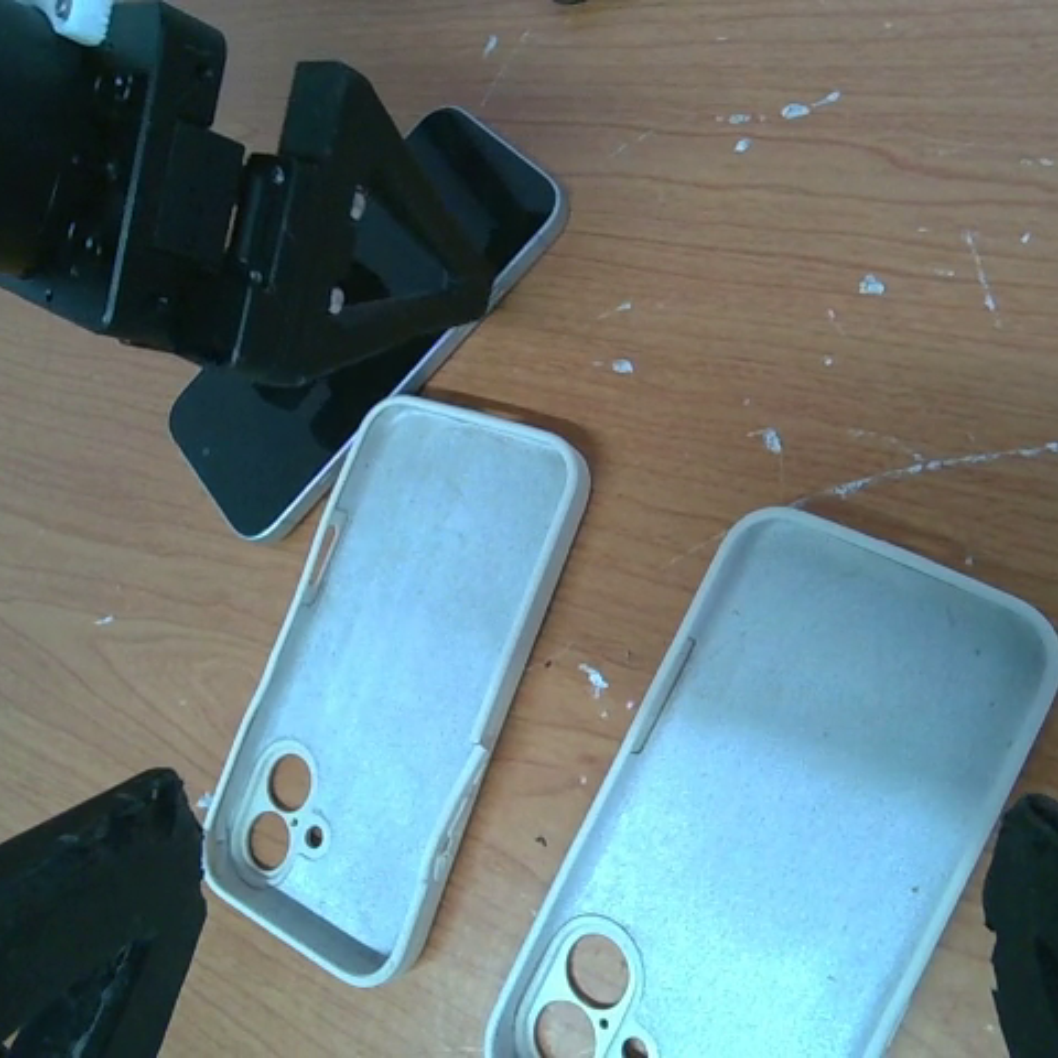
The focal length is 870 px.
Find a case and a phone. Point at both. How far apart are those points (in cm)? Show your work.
Case: at (446, 530), depth: about 25.0 cm
Phone: at (265, 446), depth: about 27.5 cm
Offset across the image: about 6.7 cm
Depth offset = 27.5 - 25.0 = 2.5 cm
Distance = sqrt(offset across the image^2 + depth offset^2) = sqrt(6.7^2 + 2.5^2) = 7.2 cm
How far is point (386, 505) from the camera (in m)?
0.26
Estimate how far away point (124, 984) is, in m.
0.08
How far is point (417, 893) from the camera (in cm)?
21.9
